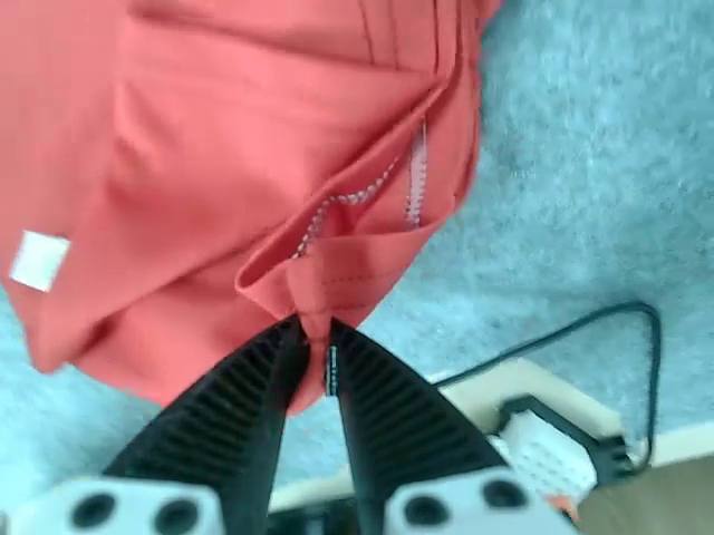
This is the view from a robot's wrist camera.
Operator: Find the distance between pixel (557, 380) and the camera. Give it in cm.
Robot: The depth is 24.2 centimeters.
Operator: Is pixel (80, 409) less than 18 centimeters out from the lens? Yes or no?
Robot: no
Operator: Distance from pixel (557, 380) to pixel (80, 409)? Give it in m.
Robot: It comes to 0.238 meters.
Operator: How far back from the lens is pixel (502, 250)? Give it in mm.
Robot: It's roughly 202 millimeters from the lens.
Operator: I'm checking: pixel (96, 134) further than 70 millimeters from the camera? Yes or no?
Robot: yes
